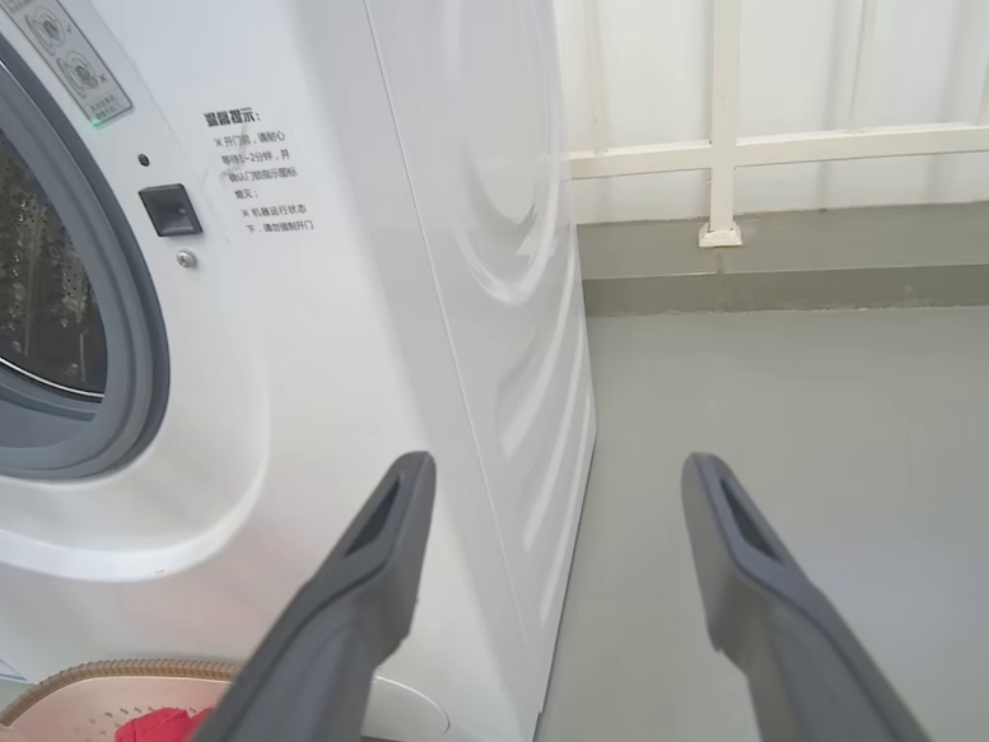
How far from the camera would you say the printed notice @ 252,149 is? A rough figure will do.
22 cm

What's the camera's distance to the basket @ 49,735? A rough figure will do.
44 cm

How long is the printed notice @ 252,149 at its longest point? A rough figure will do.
5 cm

